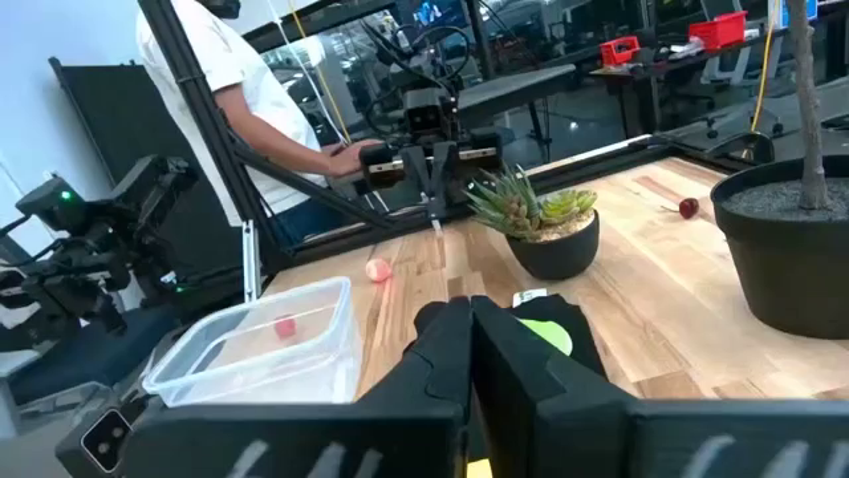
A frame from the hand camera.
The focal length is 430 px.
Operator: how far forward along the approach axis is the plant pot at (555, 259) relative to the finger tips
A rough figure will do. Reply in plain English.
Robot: Along the tool axis, the plant pot at (555, 259) sits beyond the tool tip by 32 centimeters.
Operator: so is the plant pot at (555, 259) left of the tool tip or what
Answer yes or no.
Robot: no
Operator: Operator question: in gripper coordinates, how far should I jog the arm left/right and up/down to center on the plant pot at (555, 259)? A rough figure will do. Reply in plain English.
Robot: The alignment correction needed for the plant pot at (555, 259) in the gripper's own frame is 12 centimeters right and 12 centimeters down.
